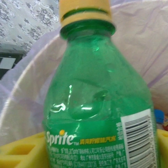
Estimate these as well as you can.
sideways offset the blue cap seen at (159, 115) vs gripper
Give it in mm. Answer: Something like 90 millimeters right.
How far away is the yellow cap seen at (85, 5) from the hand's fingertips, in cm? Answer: Roughly 8.1 centimeters.
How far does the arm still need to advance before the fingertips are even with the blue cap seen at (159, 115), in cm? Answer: Estimated 10.9 centimeters.
